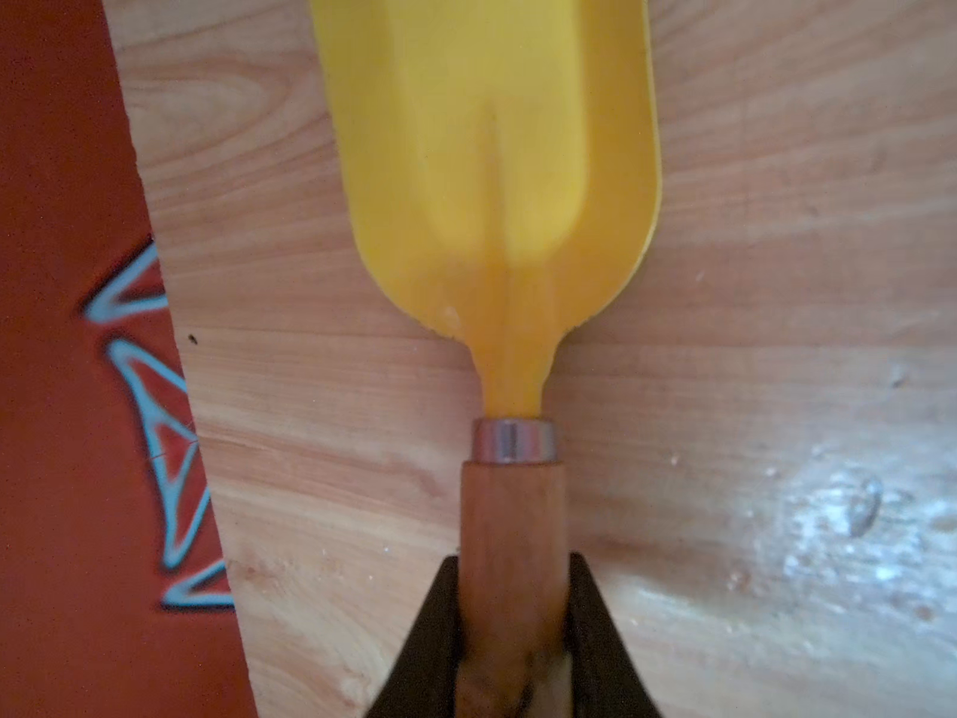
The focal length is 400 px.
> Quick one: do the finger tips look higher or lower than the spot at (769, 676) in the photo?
In the photo, the finger tips appear higher than the spot at (769, 676).
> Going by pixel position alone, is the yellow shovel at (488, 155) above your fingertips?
Yes.
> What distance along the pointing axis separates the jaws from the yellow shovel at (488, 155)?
Close to 3.8 centimeters.
